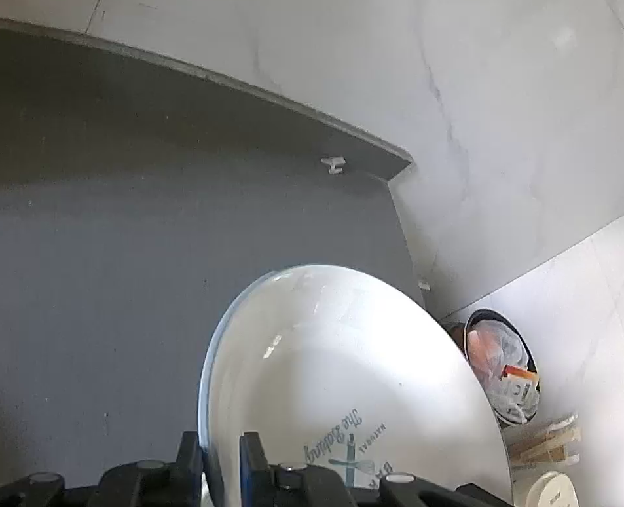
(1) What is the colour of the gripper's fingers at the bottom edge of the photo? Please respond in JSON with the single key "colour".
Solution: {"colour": "black"}
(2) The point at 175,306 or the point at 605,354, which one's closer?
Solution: point at 175,306
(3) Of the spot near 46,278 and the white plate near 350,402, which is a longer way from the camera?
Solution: spot near 46,278
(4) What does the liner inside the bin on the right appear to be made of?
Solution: The liner appears to be made of thin, translucent plastic.
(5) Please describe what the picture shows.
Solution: A robotic gripper holds a white dish with printed lettering beside a grey surface, while a bin containing rubbish stands on a pale, marble-patterned floor.
